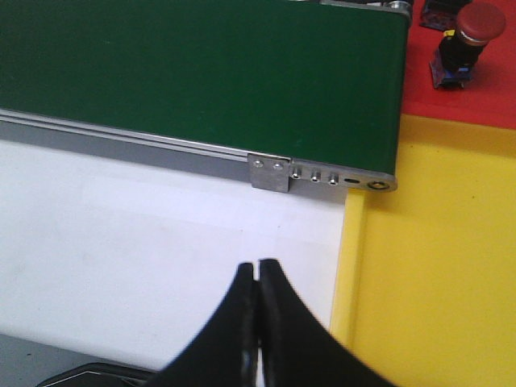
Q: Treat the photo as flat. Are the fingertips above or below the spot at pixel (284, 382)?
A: above
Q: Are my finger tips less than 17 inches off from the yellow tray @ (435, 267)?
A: yes
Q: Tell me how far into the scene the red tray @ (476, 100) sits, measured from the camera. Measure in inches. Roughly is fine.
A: 15 inches
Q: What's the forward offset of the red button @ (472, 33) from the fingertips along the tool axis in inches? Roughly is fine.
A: 9 inches
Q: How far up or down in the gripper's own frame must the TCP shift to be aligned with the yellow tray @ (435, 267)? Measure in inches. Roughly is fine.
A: down by 4 inches
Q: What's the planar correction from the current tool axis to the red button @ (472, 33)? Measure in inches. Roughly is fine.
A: right by 7 inches, then up by 3 inches
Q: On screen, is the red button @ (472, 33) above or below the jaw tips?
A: above
